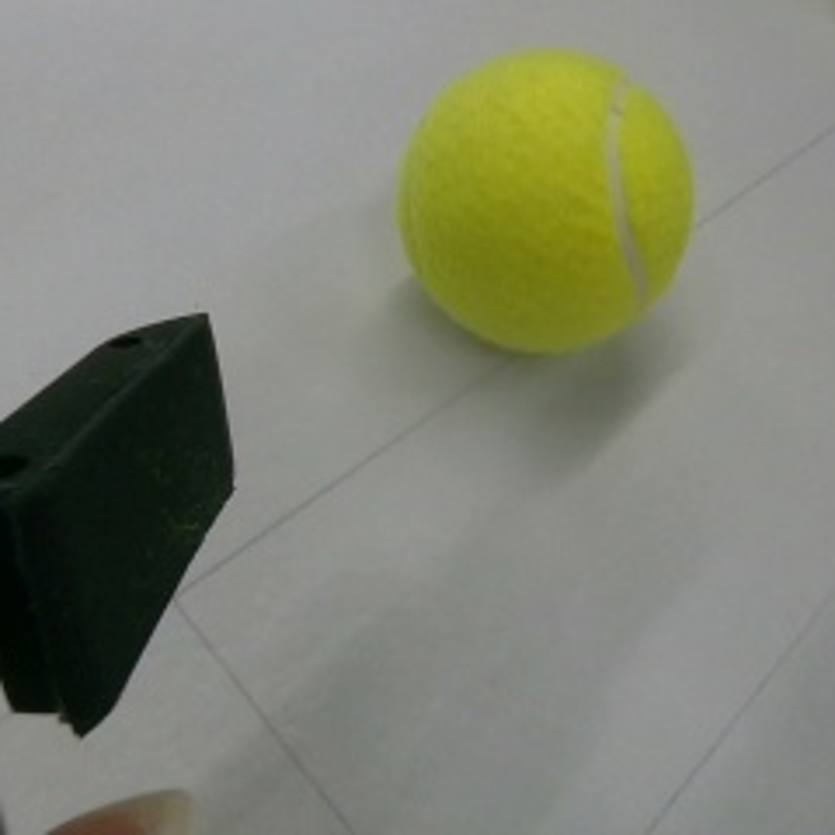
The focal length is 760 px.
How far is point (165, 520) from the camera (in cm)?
8.3
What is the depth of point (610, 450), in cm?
17.8
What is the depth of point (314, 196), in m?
0.211
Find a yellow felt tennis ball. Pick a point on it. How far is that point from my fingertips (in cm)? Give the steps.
Where the fingertips would meet: at (540, 385), depth ≈ 10.8 cm
Yellow felt tennis ball: at (547, 172), depth ≈ 14.2 cm
Ahead = object depth - fingertip depth = 14.2 - 10.8 = 3.4 cm
Right of the fingertips ≈ 0.3 cm
Down from the fingertips ≈ -4.2 cm
Distance = √(ahead² + right² + down²) = √(3.4² + 0.3² + (-4.2)²) = 5.4 cm
